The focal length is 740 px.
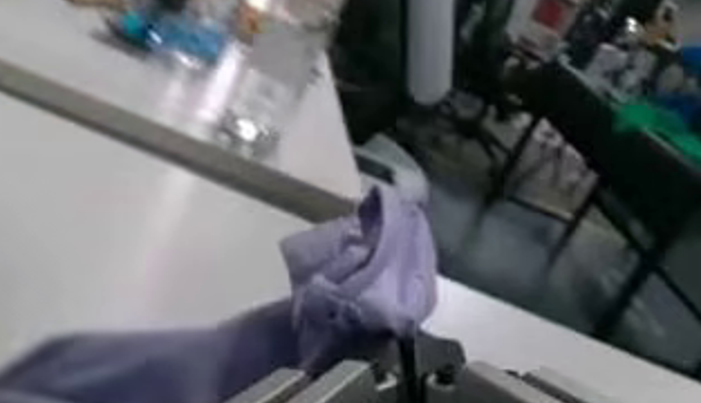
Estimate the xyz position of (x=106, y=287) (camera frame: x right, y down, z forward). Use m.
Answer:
(-0.146, 0.051, 0.445)

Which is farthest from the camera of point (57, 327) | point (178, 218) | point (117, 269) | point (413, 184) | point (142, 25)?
point (413, 184)

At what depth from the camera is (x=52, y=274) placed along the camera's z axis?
17.02 inches

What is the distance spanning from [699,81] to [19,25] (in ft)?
21.891

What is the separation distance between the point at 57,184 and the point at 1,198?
47mm

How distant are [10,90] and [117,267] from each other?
276mm

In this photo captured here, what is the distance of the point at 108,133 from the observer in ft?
2.209

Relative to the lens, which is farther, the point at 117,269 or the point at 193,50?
the point at 193,50

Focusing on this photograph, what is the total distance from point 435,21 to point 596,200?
160.5 cm

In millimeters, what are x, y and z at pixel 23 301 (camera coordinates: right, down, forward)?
(-177, 54, 404)

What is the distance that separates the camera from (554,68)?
318.9 centimetres

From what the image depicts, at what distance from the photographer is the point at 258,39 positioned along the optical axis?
71.4cm

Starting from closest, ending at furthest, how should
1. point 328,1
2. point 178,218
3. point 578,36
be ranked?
point 178,218
point 328,1
point 578,36

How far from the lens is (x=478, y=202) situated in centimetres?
355.0

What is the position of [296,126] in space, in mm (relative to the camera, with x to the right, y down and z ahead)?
(-61, -86, 843)

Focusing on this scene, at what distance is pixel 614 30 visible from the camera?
5.850m

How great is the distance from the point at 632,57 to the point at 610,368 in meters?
5.450

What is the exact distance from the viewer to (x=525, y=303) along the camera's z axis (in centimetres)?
279.0

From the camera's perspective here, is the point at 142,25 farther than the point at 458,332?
Yes

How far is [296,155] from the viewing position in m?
0.761

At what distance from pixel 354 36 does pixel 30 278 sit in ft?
8.702

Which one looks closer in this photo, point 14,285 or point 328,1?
point 14,285

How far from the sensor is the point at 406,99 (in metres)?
2.514
